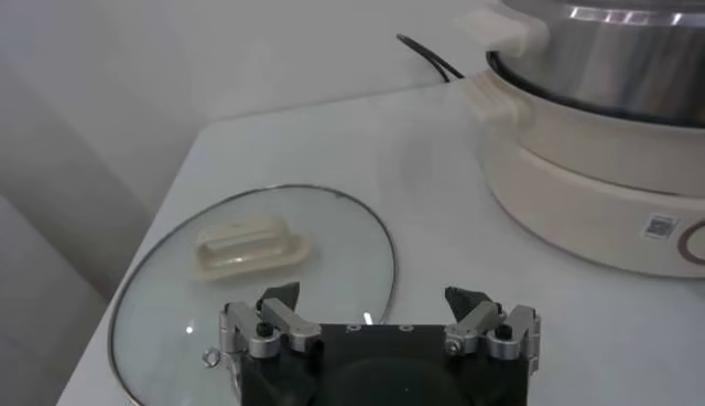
<question>Order the spot at pixel x=664, y=174 and the spot at pixel x=96, y=351 by distance to the camera: which is closest?
(A) the spot at pixel x=664, y=174
(B) the spot at pixel x=96, y=351</question>
<answer>(A) the spot at pixel x=664, y=174</answer>
<question>How far from the camera would you say the spot at pixel x=57, y=289 is?
(A) 16.6 in
(B) 25.3 in</question>
<answer>(B) 25.3 in</answer>
<question>Pick the farther one: the spot at pixel x=71, y=253 or the spot at pixel x=300, y=353.
(A) the spot at pixel x=300, y=353
(B) the spot at pixel x=71, y=253</question>
<answer>(B) the spot at pixel x=71, y=253</answer>
<question>What is the distance between the camera and the spot at pixel x=369, y=151?
(A) 10.2 in
(B) 20.7 in</question>
<answer>(B) 20.7 in</answer>
<question>Say the depth of the spot at pixel x=182, y=274.
(A) 15.2 in
(B) 24.1 in</question>
<answer>(A) 15.2 in</answer>
